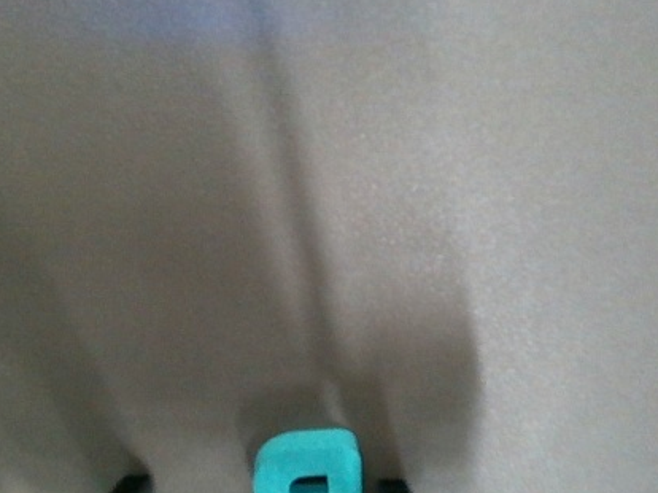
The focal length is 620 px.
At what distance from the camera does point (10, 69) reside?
0.394 ft

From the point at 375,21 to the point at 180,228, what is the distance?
56 millimetres

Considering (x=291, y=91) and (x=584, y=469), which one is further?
(x=584, y=469)

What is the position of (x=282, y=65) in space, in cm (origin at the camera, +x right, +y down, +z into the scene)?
(-0.9, -3.5, 12.2)

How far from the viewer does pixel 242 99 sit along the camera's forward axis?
12.3 centimetres

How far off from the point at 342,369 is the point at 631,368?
6.5 centimetres

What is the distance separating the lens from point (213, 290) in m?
0.132

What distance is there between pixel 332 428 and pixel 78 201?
75 mm

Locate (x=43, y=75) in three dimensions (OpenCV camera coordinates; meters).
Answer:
(-0.056, -0.033, 0.121)

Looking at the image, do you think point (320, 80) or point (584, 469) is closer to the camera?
point (320, 80)

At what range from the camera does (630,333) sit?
13.8 centimetres

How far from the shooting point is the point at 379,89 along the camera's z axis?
0.124 metres

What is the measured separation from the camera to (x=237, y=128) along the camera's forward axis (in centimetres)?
12.5

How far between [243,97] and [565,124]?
0.064 metres

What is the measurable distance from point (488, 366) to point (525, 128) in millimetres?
52

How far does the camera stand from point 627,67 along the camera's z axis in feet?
0.409

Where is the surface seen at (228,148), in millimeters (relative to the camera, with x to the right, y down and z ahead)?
(-20, -20, 125)

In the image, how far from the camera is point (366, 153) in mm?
127

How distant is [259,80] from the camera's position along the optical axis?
4.83 inches

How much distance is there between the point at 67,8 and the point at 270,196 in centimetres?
5.2
